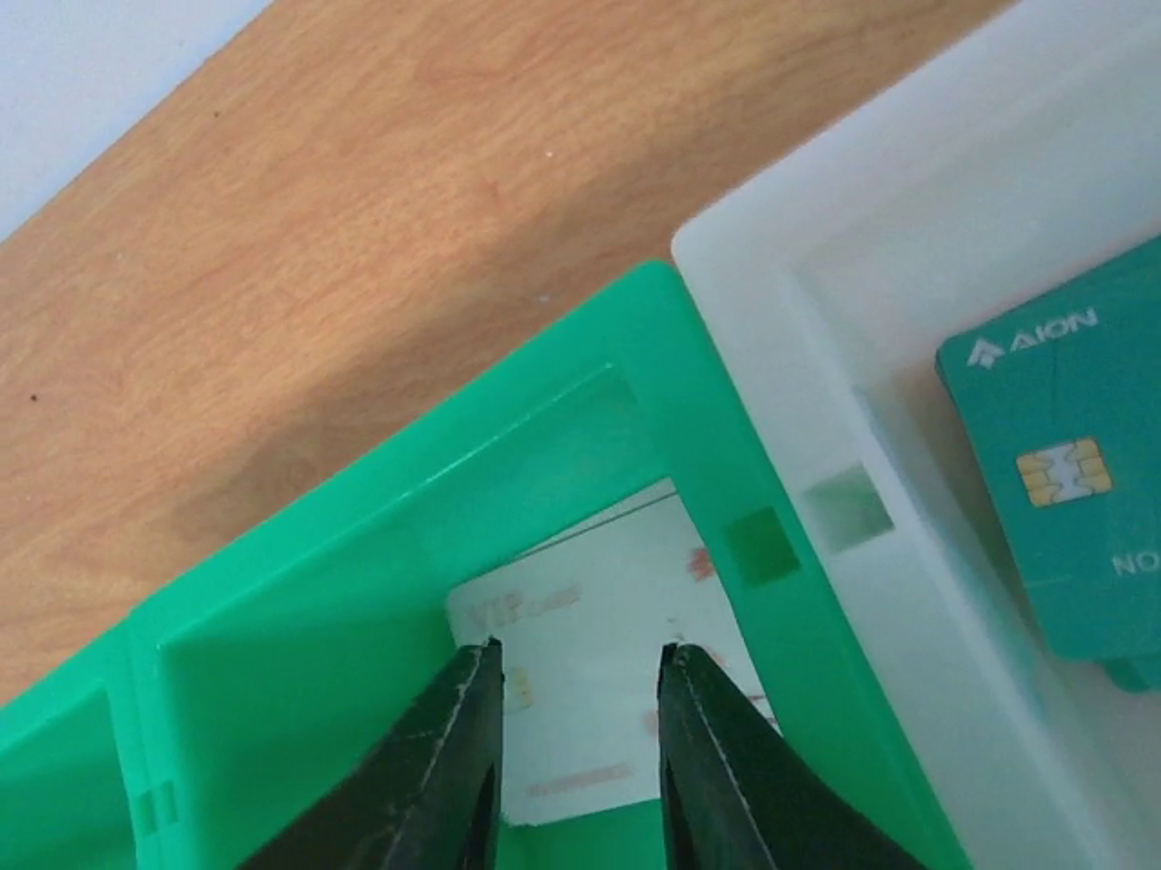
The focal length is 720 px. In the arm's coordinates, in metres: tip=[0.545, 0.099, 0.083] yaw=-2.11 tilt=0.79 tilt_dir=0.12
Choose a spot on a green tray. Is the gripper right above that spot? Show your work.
Green tray: pixel (187, 734)
Going straight down, the gripper lands at: (715, 638)
Error right in the image ≈ -0.071 m
Error up in the image ≈ -0.014 m
Image right, in the arm's axes = (cos(yaw), sin(yaw)) = (cos(-2.11), sin(-2.11)) = (-0.513, -0.858)
Image up, in the arm's axes = (-sin(yaw), cos(yaw)) = (0.858, -0.513)
Move = error right × image right + error up × image up = -0.071 × (-0.513, -0.858) + (-0.014) × (0.858, -0.513) = (0.024, 0.068) m
New position = tip + move = (0.545, 0.099) + (0.024, 0.068) = (0.569, 0.167) m
Distance to move = √(0.024² + 0.068²) = 0.072 m
Lined up (within 0.02 m)? 0.072 ≥ 0.02, so no
